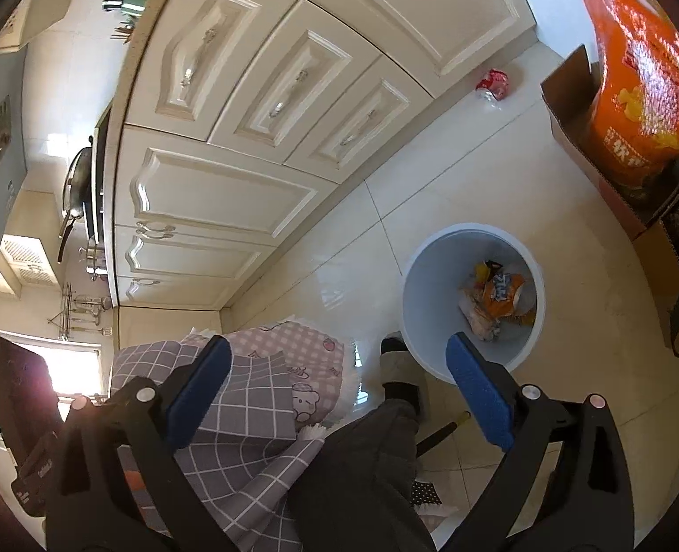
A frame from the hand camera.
| estimated depth of the crushed orange soda can at (x=498, y=293) | 51.8cm |
| shallower of the spot at (x=200, y=76) and the spot at (x=559, y=329) | the spot at (x=200, y=76) |
| greater camera distance (the spot at (x=249, y=335), the slipper at (x=399, y=373)) | the slipper at (x=399, y=373) |
| the slipper at (x=399, y=373) distance from the crushed red can at (x=493, y=84) | 81.1cm |
| camera-to-crushed red can at (x=493, y=84) distance | 50.3cm |
